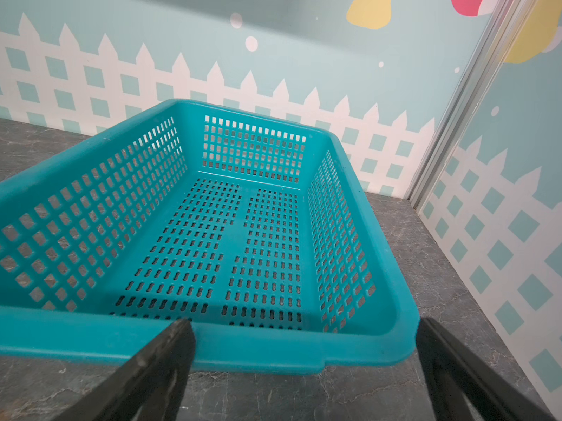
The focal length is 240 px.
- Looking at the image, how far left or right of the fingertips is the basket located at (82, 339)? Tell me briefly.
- Something like 87 millimeters to the left.
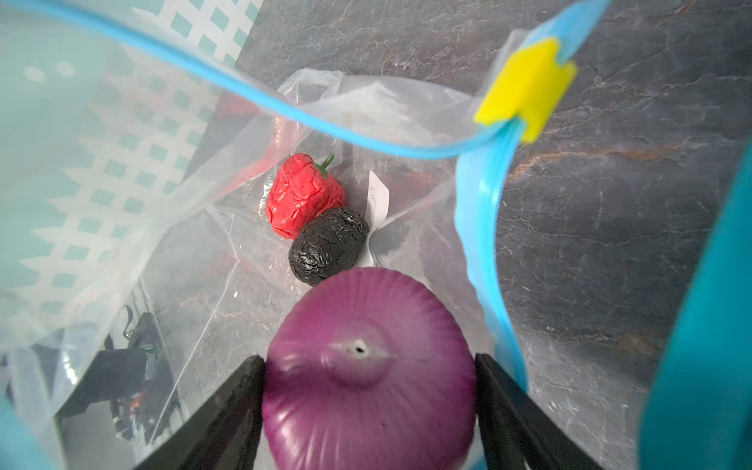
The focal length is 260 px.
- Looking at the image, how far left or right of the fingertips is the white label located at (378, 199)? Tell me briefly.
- Something like 11 millimeters to the right.
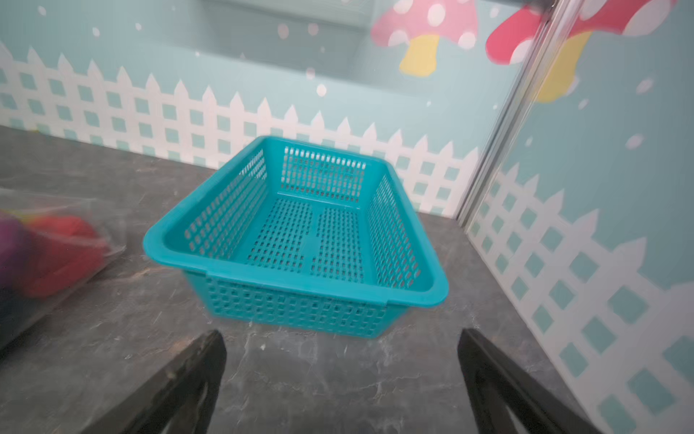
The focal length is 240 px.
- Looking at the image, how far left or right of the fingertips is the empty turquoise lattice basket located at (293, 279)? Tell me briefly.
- Something like 36 millimeters to the left.
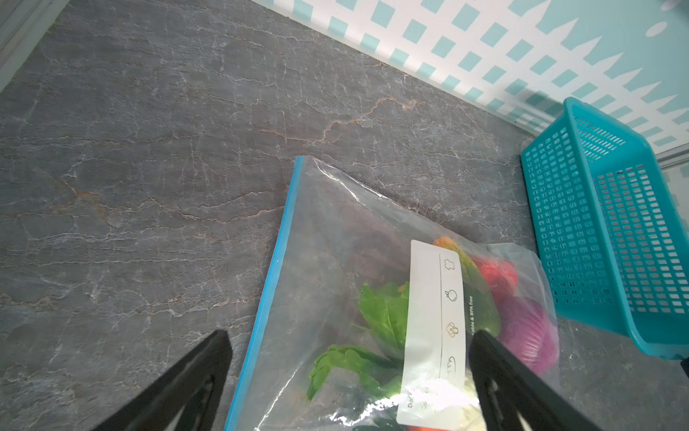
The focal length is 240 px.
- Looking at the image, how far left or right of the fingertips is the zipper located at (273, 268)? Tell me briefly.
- Something like 73 millimeters to the left.
